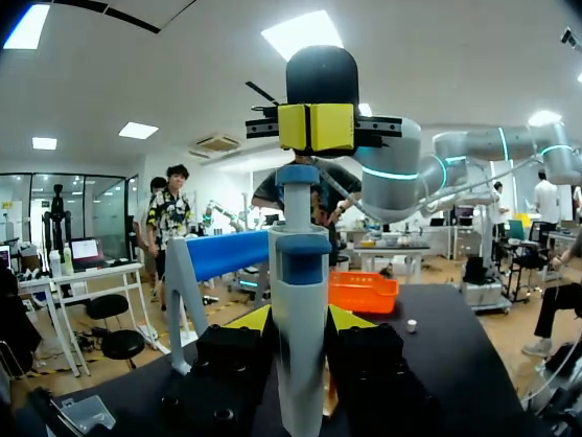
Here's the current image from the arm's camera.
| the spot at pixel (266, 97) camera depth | 2.52 meters |
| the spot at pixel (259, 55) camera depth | 1.75 meters |
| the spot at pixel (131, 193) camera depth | 4.55 meters |
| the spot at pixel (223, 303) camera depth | 2.61 meters |
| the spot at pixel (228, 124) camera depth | 3.36 meters |
